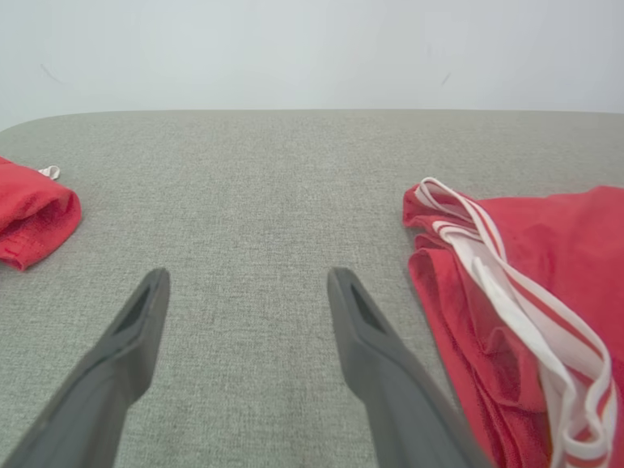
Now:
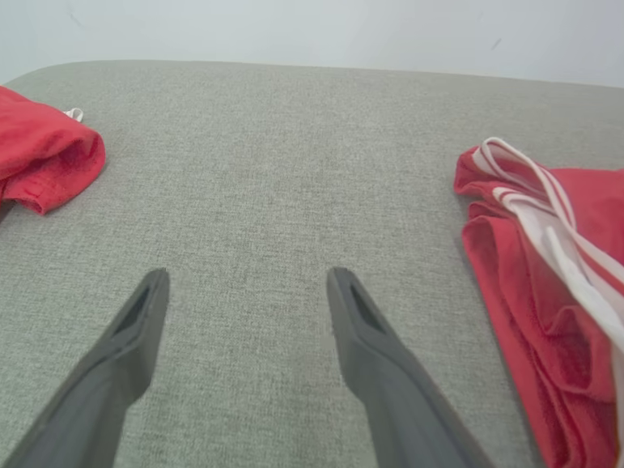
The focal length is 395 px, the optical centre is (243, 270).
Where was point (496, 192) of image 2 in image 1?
[435, 225]
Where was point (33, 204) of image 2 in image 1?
[13, 261]
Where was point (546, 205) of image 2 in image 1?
[477, 235]
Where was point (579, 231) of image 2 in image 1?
[507, 257]
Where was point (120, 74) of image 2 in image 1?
[94, 129]
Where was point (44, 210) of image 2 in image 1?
[24, 266]
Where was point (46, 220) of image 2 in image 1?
[26, 276]
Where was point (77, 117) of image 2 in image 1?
[53, 175]
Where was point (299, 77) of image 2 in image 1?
[261, 123]
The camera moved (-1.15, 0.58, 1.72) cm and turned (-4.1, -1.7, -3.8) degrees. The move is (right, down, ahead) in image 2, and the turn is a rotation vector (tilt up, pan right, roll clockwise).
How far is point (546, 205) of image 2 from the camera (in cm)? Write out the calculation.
Same point in image 1: (477, 235)
Lens distortion: too large to triangulate
Depth by eye ≈ 16.9 cm
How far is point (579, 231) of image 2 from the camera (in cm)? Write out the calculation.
Same point in image 1: (507, 257)
Lens distortion: too large to triangulate
Depth by eye ≈ 16.3 cm
